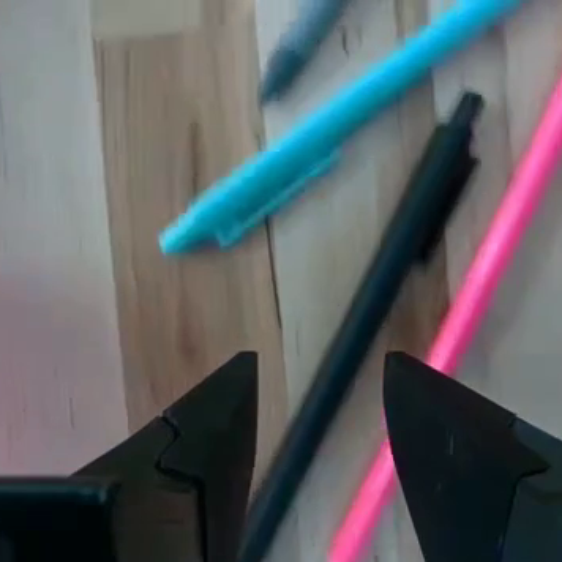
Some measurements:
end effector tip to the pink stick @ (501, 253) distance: 5.4 centimetres
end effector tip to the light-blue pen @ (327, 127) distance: 6.2 centimetres
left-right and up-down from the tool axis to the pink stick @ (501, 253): 4.4 centimetres to the right, then 2.1 centimetres up
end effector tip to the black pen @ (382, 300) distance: 2.9 centimetres
